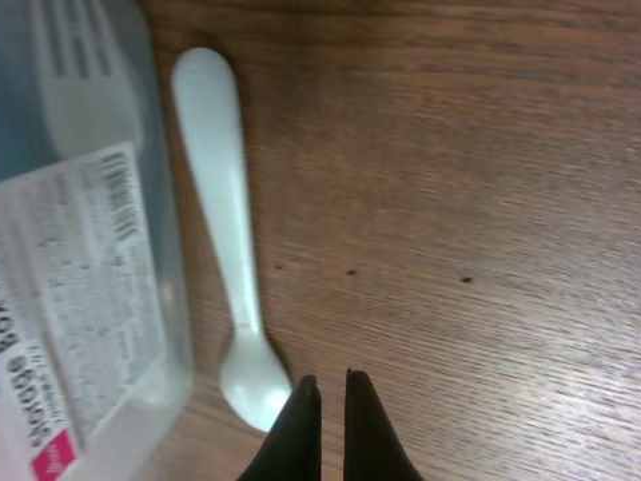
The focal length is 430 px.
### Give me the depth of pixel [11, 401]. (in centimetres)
roughly 9.4 centimetres

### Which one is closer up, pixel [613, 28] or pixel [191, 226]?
pixel [613, 28]

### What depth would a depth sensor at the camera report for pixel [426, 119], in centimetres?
roughly 12.5 centimetres

